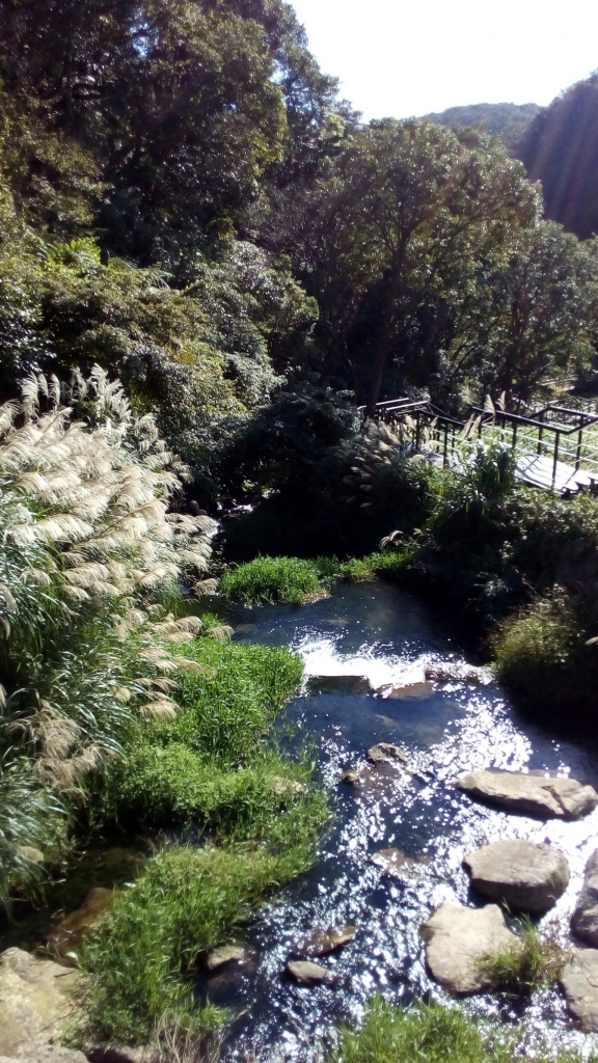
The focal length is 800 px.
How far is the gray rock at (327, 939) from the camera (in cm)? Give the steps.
Edges: (299, 946), (355, 936)
True span ≈ 31.5 cm
Span in the image = √((355 − 299)² + (946 − 936)²) = 57 px
Depth = focal length × true span ÷ span in the image = 800 × 31.5 ÷ 57 = 442.1 cm
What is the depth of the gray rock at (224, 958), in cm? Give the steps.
Edges: (205, 961), (244, 948)
True span ≈ 21.9 cm
Span in the image = √((244 − 205)² + (961 − 948)²) = 41 px
Depth = focal length × true span ÷ span in the image = 800 × 21.9 ÷ 41 = 427.3 cm
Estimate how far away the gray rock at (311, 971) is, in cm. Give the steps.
Edges: (284, 972), (330, 972)
True span ≈ 23.7 cm
Span in the image = 330 − 284 = 46 px
Depth = focal length × true span ÷ span in the image = 800 × 23.7 ÷ 46 = 412.2 cm
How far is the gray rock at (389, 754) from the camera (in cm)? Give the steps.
Edges: (366, 757), (405, 756)
True span ≈ 31.0 cm
Span in the image = √((405 − 366)² + (757 − 756)²) = 39 px
Depth = focal length × true span ÷ span in the image = 800 × 31.0 ÷ 39 = 635.9 cm
